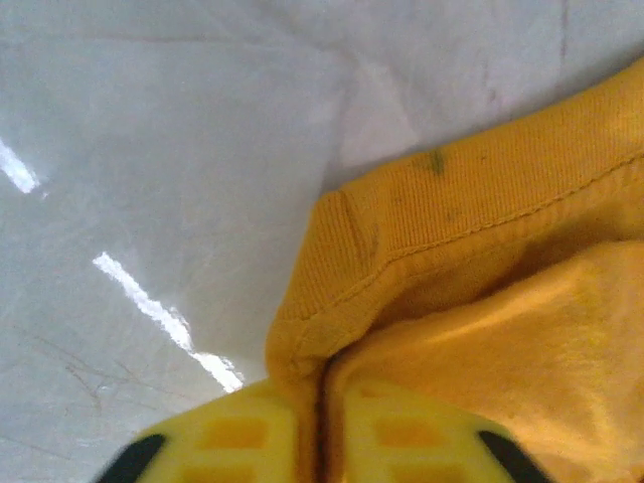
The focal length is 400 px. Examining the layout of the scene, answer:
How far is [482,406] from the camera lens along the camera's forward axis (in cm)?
10.6

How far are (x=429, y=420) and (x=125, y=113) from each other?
0.07 m

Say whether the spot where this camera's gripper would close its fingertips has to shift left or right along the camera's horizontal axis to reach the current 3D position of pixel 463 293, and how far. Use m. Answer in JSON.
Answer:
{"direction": "right", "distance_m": 0.033}

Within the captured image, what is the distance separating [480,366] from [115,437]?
0.09 meters

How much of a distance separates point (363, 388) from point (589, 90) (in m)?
0.07

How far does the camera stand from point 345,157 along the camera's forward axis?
75mm

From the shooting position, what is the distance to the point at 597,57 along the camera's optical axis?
0.246 ft

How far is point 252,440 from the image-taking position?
2.75 inches

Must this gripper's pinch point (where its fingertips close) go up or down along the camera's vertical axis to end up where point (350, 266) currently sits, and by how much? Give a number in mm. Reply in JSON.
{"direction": "up", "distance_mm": 31}

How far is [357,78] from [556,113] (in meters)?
0.04

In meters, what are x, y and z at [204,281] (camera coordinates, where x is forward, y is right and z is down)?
(0.082, -0.023, 0.008)

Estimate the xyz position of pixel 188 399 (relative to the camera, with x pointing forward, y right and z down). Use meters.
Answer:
(0.097, -0.032, 0.039)

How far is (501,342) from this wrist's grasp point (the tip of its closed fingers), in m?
0.05

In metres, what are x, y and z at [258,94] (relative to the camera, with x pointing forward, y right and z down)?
(0.067, -0.010, -0.025)

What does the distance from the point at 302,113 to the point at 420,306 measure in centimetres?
4.9

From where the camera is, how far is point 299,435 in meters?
0.07

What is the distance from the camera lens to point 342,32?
0.07 meters

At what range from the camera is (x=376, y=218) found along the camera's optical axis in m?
0.08

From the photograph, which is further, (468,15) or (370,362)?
(370,362)

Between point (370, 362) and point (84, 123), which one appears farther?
point (370, 362)

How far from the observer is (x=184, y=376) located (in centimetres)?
9.3

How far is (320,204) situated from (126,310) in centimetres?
4.6

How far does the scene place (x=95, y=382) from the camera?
89mm

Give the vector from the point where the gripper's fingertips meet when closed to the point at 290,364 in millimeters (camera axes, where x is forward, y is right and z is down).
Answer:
(-11, -6, -10)
